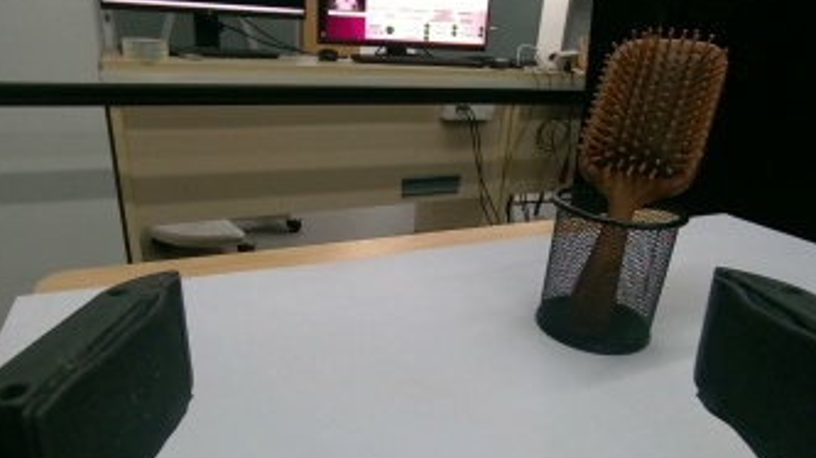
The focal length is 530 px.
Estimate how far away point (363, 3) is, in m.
1.73
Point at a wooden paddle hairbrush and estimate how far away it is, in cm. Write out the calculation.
Location: (653, 108)
Edge pixels: (579, 332), (677, 37)
Size in pixels = √((677 − 579)² + (332 − 37)²) = 311 px
Real size ≈ 22.3 cm
Distance = focal length × real size / size in pixels = 530 × 22.3 / 311 = 38.0 cm
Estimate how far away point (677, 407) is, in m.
0.31
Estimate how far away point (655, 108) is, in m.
0.37
